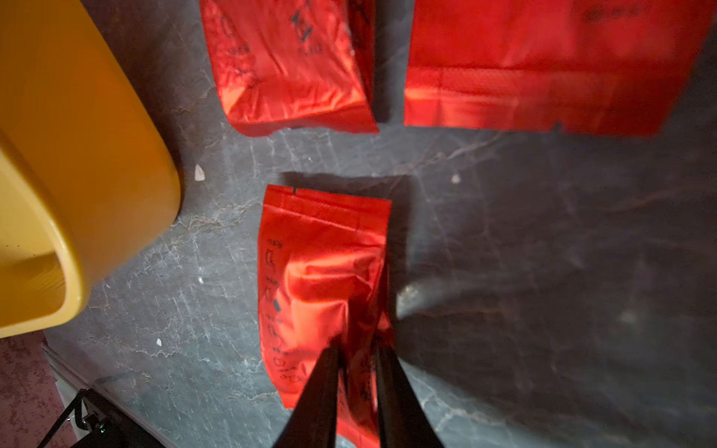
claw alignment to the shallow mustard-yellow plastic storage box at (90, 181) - 10 cm left, 6 cm up
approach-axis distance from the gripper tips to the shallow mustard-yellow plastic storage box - 3 cm
